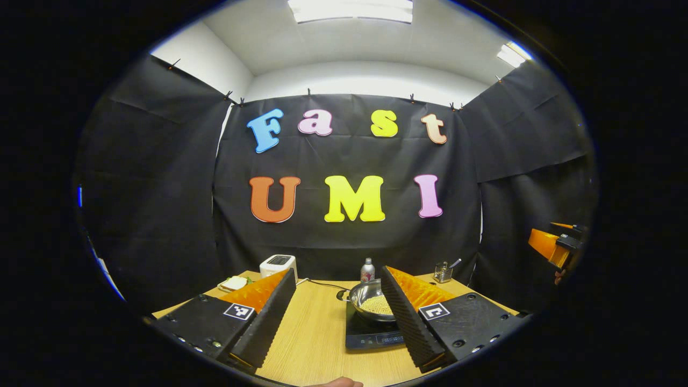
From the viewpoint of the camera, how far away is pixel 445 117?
106.9cm

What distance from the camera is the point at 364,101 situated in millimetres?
1119

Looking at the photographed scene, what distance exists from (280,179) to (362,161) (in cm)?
50.3

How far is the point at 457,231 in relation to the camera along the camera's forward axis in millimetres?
862

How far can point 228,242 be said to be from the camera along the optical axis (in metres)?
0.849

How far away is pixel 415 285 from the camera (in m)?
0.102

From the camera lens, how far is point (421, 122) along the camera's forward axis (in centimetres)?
109.5

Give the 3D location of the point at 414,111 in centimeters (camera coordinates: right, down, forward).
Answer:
(56.5, -76.9, 113.4)

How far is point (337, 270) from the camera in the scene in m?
0.890

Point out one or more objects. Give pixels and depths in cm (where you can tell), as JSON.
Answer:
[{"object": "steel pot", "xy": [368, 300], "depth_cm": 45.2}, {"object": "sandwich", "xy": [232, 283], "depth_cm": 52.8}, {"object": "white toaster", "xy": [278, 266], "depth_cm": 59.7}, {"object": "dark induction cooktop", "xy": [368, 335]}, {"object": "small bottle", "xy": [367, 270], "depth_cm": 63.8}, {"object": "spoon", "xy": [456, 263], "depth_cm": 59.5}]

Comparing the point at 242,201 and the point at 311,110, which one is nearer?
the point at 242,201

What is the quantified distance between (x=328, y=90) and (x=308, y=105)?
31.1 cm

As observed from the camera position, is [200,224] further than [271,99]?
No

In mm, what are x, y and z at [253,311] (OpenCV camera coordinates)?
(-47, 69, 62)

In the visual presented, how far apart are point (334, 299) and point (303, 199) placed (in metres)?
0.619

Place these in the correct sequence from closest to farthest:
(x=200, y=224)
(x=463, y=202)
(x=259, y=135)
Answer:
(x=200, y=224) < (x=463, y=202) < (x=259, y=135)

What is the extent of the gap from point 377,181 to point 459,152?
2.194 feet

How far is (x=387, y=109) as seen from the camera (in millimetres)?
1113
